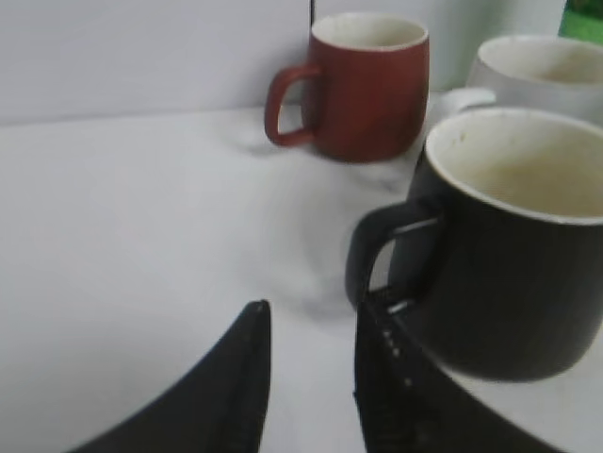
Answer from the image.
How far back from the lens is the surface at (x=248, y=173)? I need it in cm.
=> 31.9 cm
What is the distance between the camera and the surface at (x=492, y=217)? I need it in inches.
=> 6.1 in
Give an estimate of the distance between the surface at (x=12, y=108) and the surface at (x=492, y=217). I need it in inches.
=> 14.8 in
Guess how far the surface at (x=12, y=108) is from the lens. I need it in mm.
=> 374 mm
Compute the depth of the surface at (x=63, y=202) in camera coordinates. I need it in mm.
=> 292 mm
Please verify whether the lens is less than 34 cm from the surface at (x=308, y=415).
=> Yes
